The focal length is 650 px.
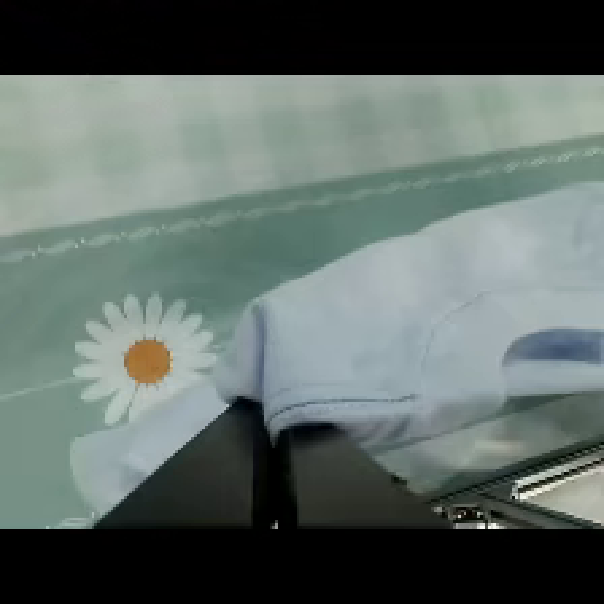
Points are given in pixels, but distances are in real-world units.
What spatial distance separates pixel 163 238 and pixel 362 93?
24.7cm

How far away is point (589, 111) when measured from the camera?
0.696m

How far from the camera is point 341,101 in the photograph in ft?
2.046

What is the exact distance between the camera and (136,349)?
535 millimetres

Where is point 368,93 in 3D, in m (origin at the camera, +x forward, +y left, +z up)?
(0.633, -0.085, 0.215)

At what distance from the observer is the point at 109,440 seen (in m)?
0.521

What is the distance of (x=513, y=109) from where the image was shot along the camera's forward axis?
2.207 feet

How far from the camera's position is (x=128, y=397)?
20.78 inches

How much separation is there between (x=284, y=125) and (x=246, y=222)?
104mm

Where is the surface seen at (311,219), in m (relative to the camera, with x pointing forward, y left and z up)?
(0.595, -0.028, 0.085)

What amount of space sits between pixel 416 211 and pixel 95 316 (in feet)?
1.031

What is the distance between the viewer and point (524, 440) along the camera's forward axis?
2.017ft

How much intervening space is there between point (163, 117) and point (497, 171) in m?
0.335

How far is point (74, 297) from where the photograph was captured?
1.733 feet

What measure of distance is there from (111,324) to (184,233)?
10.1cm

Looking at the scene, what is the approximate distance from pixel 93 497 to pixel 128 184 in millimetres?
261

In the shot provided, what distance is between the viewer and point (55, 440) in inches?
20.13

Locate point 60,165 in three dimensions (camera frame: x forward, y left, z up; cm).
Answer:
(54.5, 18.6, 12.4)
